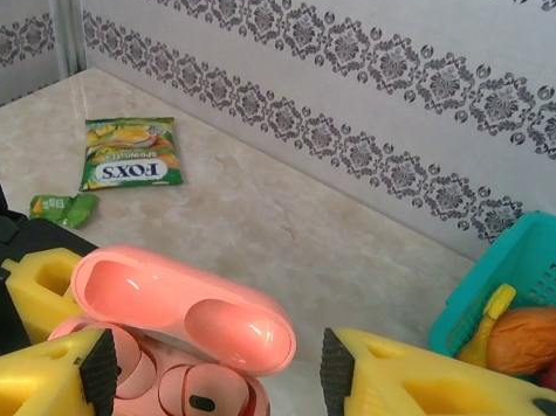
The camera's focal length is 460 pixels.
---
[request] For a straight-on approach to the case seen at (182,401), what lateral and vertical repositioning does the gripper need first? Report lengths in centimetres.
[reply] Left 1 cm, down 3 cm.
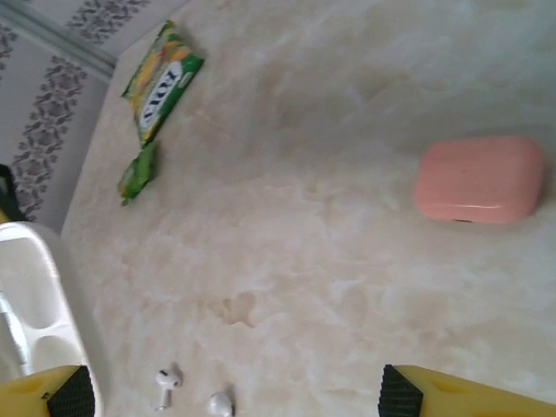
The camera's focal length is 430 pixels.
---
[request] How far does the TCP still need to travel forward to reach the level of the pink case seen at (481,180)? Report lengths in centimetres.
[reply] About 13 cm.
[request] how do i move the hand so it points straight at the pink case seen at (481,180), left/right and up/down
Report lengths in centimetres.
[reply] Right 12 cm, up 0 cm.
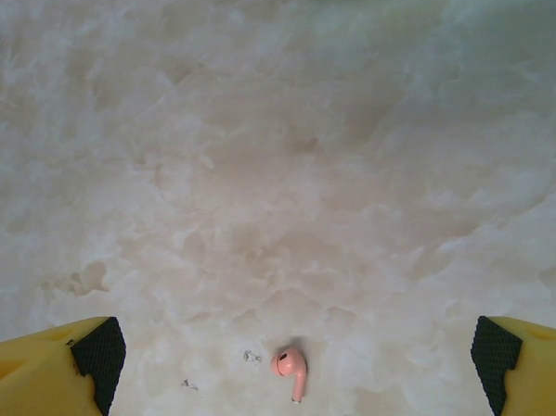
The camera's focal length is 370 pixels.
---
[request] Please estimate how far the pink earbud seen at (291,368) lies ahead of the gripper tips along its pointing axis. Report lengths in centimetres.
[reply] About 9 cm.
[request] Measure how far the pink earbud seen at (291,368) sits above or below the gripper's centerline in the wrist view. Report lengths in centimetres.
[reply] Down 12 cm.
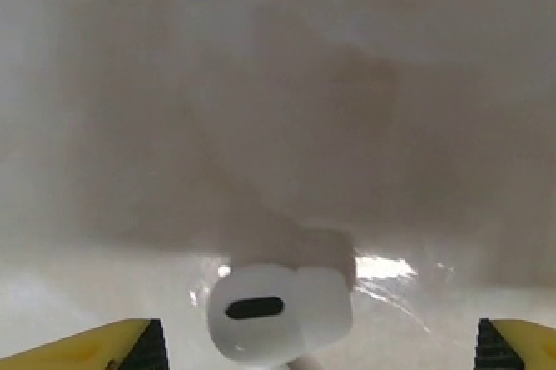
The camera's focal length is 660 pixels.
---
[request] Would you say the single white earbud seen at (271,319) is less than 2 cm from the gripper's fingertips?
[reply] Yes.
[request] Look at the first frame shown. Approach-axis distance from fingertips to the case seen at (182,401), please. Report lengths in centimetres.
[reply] About 1 cm.
